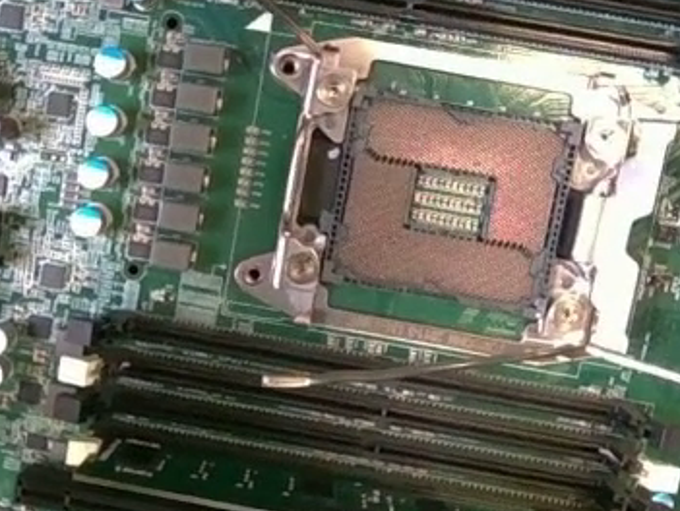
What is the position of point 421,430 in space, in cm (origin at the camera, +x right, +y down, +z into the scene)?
(2.2, 4.7, 20.9)

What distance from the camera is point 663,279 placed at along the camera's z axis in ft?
0.685

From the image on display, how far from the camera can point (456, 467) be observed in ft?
0.687

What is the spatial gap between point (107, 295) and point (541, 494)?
0.424 ft

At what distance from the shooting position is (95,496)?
198mm

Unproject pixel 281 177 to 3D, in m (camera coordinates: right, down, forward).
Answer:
(-0.016, -0.021, 0.202)

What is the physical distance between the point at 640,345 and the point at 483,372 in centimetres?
4.3

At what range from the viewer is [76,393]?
7.53 inches

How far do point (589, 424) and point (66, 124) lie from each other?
162mm

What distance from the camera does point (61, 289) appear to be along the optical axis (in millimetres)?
204

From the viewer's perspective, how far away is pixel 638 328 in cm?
21.1

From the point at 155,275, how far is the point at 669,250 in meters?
0.137

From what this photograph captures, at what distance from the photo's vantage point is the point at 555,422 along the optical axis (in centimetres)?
21.0

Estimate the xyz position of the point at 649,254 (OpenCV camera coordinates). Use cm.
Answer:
(8.1, 0.0, 20.8)

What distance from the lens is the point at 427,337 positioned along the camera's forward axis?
0.207 meters

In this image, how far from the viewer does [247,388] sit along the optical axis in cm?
20.4

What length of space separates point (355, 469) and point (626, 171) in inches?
4.15

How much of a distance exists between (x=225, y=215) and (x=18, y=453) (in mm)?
90
